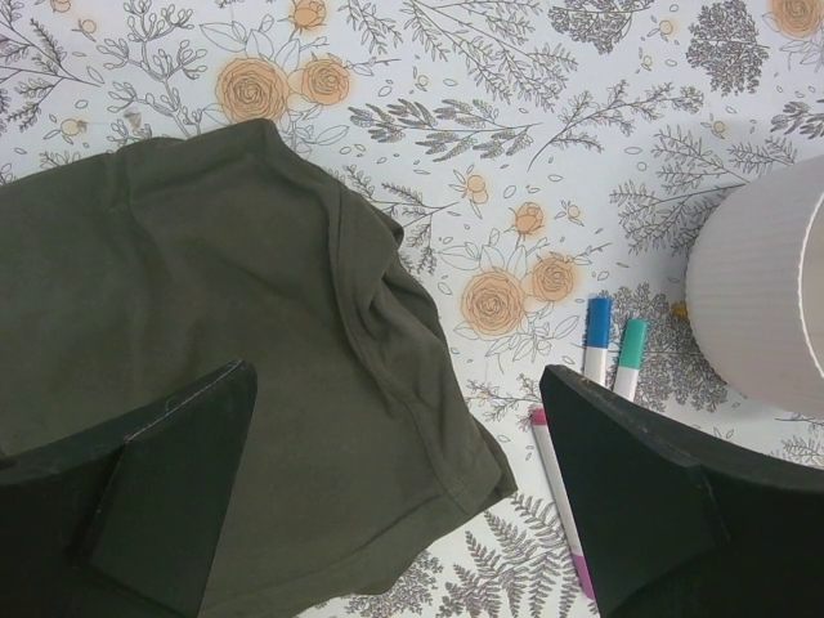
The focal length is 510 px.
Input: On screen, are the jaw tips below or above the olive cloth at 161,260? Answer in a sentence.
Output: The jaw tips appear below the olive cloth at 161,260 in the photo.
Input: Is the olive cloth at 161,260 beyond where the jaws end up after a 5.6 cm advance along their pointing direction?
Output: Yes
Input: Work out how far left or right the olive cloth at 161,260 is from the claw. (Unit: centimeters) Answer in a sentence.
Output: Measured left/right from the fingertips, the olive cloth at 161,260 sits 11.7 cm left.
